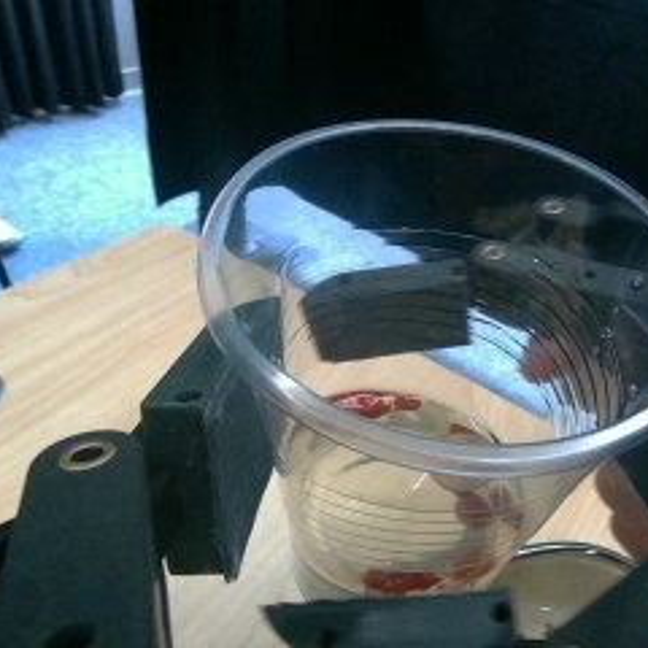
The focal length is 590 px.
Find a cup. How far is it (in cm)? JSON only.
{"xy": [457, 292], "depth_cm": 13.2}
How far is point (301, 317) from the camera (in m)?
0.123
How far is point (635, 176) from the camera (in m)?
1.095
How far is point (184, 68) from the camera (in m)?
1.301
